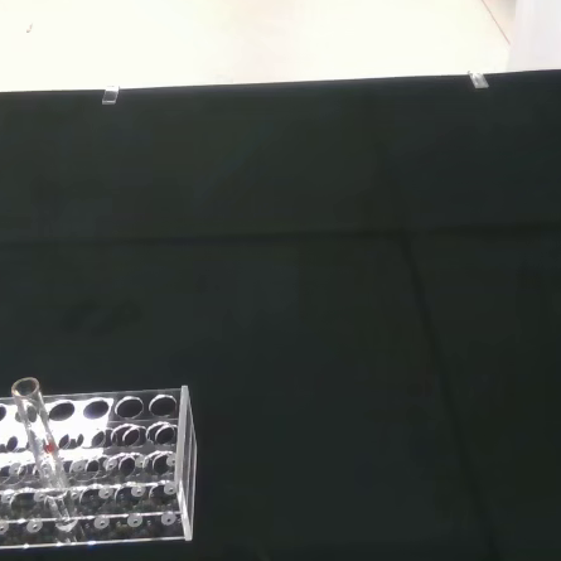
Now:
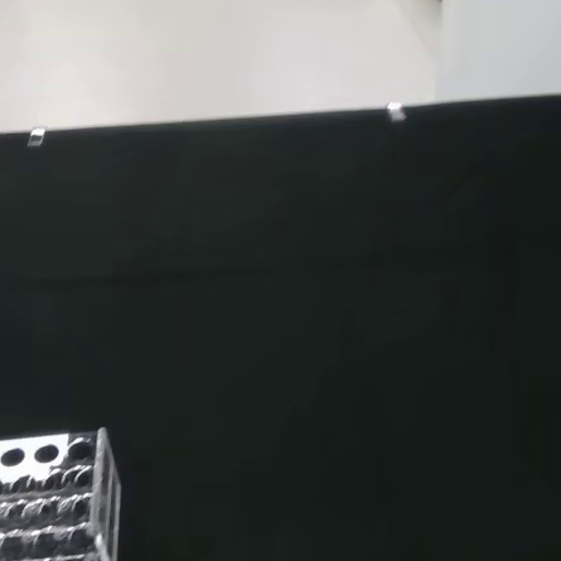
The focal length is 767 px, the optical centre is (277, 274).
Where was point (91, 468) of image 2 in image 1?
[173, 424]
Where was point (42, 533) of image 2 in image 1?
[122, 488]
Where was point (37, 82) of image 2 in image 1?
[98, 48]
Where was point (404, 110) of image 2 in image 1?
[485, 77]
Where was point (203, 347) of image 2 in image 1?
[279, 311]
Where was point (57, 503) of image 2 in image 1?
[136, 459]
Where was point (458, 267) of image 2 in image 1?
[546, 241]
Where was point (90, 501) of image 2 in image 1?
[171, 457]
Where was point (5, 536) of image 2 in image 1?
[86, 488]
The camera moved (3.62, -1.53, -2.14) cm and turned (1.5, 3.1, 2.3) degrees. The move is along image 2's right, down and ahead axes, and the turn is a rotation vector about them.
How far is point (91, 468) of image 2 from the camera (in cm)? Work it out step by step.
Match in image 1: (173, 424)
Lens distortion: small
Corrected for the turn = (173, 424) rotated by (-1.5, -3.1, -2.3) degrees = (136, 451)
Disparity in x = 136 − 91 = 45 px
Pixels from centre = 136 − 277 = -141 px
Depth = (focal length × move right − pixels from centre × move ahead) ÷ disparity = (767 × 3.62 − (-141) × (-2.14)) ÷ 45 = (2776.54 − 301.74) ÷ 45 = 2474.8 ÷ 45 = 55.0 cm
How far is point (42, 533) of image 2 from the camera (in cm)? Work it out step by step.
Match in image 1: (122, 488)
Lens distortion: small
Corrected for the turn = (122, 488) rotated by (-1.5, -3.1, -2.3) degrees = (86, 520)
Disparity in x = 86 − 42 = 44 px
Pixels from centre = 86 − 277 = -191 px
Depth = (focal length × move right − pixels from centre × move ahead) ÷ disparity = (767 × 3.62 − (-191) × (-2.14)) ÷ 44 = (2776.54 − 408.74) ÷ 44 = 2367.8 ÷ 44 = 53.8 cm
